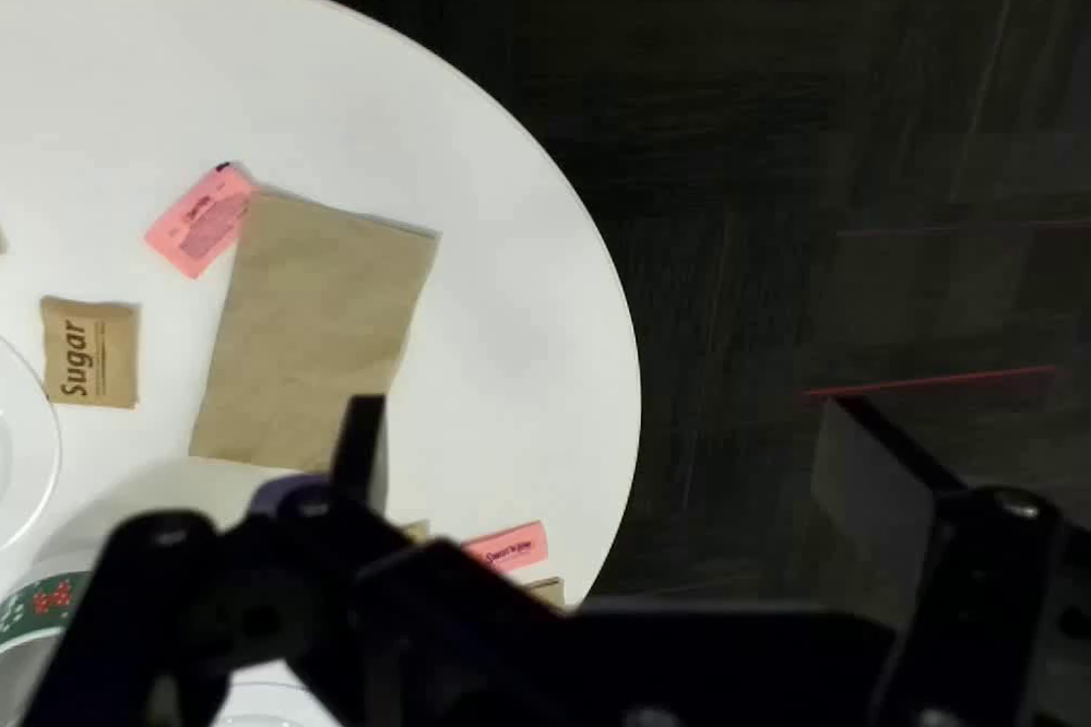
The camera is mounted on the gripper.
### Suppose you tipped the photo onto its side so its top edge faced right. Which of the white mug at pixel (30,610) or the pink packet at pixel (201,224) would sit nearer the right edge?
The pink packet.

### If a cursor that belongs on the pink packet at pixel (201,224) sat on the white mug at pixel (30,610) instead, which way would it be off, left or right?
Left.

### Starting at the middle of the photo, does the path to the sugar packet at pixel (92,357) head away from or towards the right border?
Away from.

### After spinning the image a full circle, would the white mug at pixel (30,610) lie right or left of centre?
Left.

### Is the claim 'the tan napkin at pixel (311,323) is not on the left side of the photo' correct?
No.

